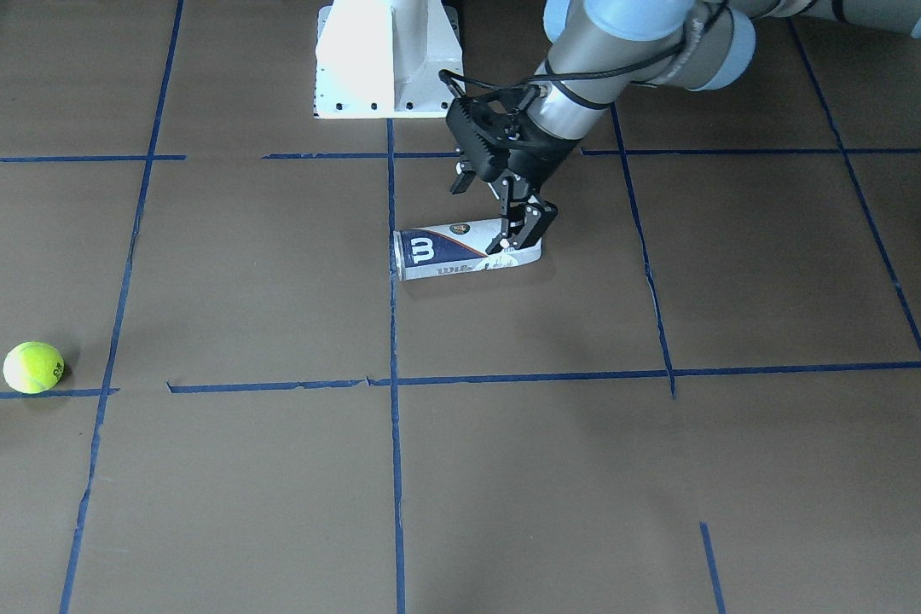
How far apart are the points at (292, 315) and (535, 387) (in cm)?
36.9
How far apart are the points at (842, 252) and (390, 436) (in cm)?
78.7
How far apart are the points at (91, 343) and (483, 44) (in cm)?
84.6
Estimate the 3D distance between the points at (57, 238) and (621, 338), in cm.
87.0
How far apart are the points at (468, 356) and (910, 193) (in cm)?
83.4
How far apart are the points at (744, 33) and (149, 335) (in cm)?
81.0
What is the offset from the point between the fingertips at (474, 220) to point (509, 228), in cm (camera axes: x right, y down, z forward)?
3.4, 1.9, -6.2
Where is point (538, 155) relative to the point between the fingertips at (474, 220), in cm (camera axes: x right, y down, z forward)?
5.4, -4.3, -13.1
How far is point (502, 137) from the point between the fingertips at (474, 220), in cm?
18.3
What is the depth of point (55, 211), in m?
0.921
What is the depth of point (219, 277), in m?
0.886
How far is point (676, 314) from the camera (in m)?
0.894
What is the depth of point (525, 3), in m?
1.156
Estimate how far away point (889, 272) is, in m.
0.947
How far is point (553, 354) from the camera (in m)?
0.862
